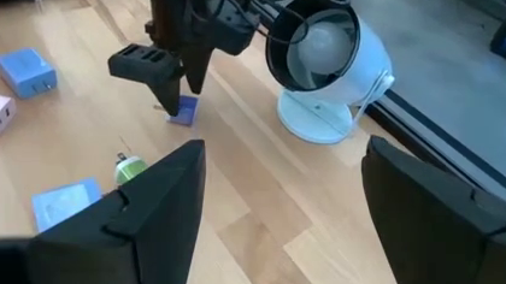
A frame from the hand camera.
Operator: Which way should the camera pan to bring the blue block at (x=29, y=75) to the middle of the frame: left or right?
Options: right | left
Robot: left
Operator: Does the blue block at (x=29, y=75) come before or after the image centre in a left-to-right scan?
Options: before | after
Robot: before
